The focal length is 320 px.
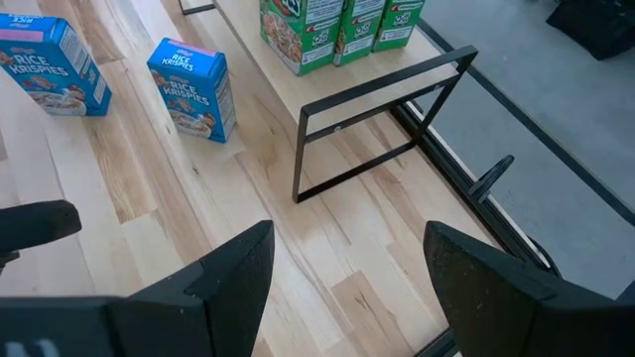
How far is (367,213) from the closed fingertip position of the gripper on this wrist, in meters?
0.313

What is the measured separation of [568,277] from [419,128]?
4.304 feet

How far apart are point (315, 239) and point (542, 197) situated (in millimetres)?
1511

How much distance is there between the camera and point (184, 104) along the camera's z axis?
384 millimetres

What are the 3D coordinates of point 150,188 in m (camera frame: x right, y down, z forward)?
(-0.213, 0.011, 0.397)

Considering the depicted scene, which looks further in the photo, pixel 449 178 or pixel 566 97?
pixel 566 97

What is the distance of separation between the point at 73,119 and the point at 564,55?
2578 millimetres

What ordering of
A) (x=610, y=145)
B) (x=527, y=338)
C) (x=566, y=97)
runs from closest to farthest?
1. (x=527, y=338)
2. (x=610, y=145)
3. (x=566, y=97)

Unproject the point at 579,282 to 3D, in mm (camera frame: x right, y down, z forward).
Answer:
(1060, 418, 1308)

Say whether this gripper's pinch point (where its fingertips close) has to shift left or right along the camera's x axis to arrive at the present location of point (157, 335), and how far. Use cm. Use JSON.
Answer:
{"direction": "left", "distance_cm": 3.4}

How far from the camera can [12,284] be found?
329 millimetres

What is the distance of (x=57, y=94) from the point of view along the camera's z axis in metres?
0.394

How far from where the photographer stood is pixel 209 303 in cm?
6.0

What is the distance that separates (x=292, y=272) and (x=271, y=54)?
0.787 ft

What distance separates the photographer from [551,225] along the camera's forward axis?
1425 millimetres

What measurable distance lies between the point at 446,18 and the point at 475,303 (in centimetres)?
237.8

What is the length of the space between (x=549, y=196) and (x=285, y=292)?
1592 mm

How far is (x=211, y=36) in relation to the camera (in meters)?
0.534

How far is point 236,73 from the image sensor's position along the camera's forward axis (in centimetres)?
50.2

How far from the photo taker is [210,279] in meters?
0.066

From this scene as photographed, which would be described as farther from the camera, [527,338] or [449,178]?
[449,178]

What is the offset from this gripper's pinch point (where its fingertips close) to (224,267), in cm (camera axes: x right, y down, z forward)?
(-3.2, 0.1, -3.8)

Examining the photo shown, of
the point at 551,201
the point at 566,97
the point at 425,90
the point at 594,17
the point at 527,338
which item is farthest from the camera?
the point at 594,17

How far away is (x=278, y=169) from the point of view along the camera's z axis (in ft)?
1.417

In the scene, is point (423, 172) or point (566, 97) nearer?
point (423, 172)

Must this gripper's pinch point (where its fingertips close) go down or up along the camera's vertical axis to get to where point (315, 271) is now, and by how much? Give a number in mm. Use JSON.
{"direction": "down", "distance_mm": 87}

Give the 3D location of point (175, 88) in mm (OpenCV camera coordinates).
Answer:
(-167, -104, 363)
